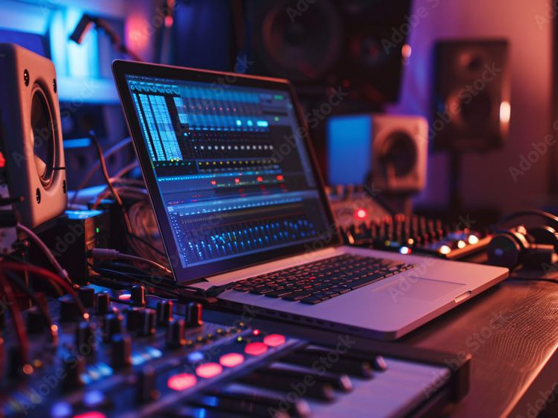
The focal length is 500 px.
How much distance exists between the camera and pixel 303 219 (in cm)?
100

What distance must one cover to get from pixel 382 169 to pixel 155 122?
144 cm

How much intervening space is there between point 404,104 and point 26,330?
9.60 ft

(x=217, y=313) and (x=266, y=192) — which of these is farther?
(x=266, y=192)

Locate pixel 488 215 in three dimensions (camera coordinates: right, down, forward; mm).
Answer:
(1141, 35, 2813)

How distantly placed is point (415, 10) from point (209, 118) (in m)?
2.56

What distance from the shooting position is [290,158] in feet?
3.36

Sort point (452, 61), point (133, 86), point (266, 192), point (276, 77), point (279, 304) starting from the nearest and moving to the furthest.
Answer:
point (279, 304) < point (133, 86) < point (266, 192) < point (276, 77) < point (452, 61)

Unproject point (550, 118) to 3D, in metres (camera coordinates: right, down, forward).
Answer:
(1.53, -0.51, 2.92)

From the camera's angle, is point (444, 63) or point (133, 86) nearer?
point (133, 86)

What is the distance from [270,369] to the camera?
1.43 ft

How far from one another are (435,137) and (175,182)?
2024 mm

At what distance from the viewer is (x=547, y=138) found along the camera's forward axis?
295cm

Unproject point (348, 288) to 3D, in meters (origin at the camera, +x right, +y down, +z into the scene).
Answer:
(0.10, 0.11, 0.71)

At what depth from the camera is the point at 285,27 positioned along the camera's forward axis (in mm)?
1930

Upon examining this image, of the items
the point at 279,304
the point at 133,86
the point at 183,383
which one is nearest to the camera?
the point at 183,383

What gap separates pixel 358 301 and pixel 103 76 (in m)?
1.17

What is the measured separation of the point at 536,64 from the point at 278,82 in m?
2.47

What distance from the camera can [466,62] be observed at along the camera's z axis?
2495 mm

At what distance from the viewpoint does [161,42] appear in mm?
1796

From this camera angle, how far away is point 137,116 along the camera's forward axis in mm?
751

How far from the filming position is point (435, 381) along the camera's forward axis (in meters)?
0.43

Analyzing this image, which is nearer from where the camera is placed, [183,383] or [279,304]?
[183,383]
